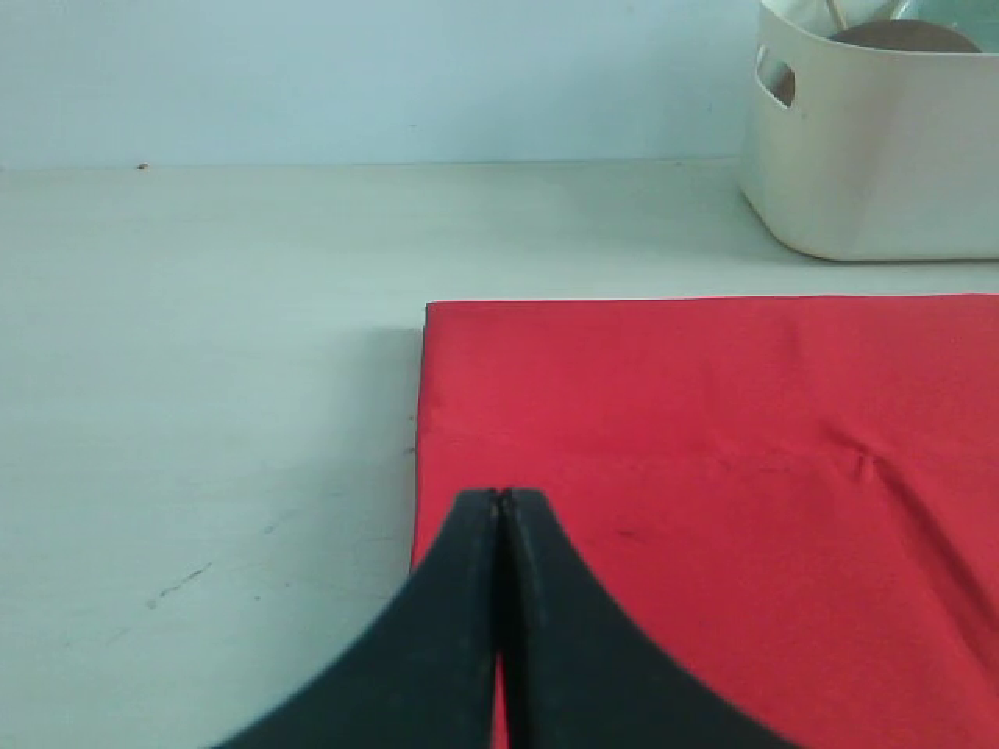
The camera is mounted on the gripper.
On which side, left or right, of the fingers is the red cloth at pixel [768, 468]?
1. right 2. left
1

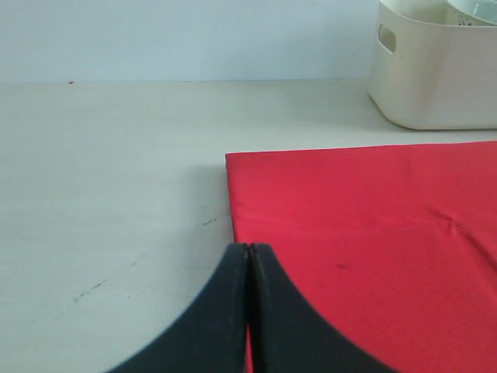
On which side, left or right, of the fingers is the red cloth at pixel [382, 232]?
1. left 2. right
2

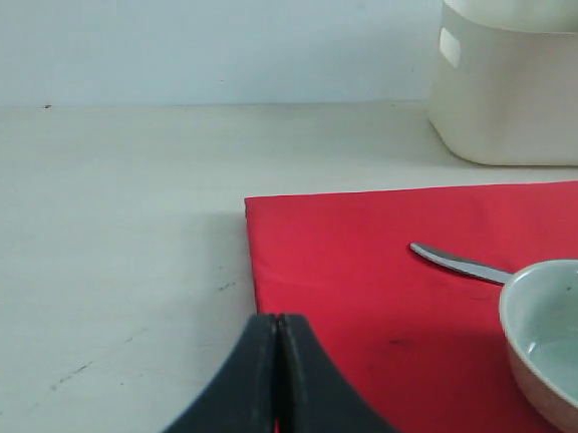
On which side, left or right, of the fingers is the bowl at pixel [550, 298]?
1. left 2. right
2

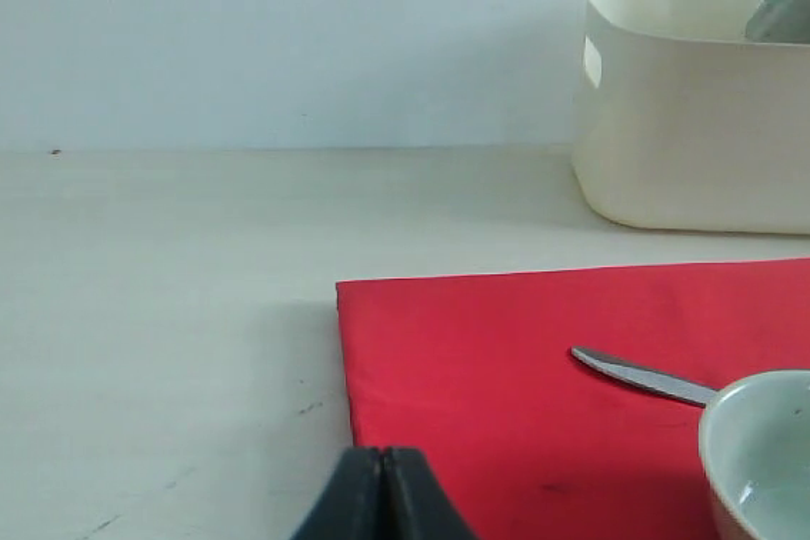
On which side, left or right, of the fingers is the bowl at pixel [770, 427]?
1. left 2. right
2

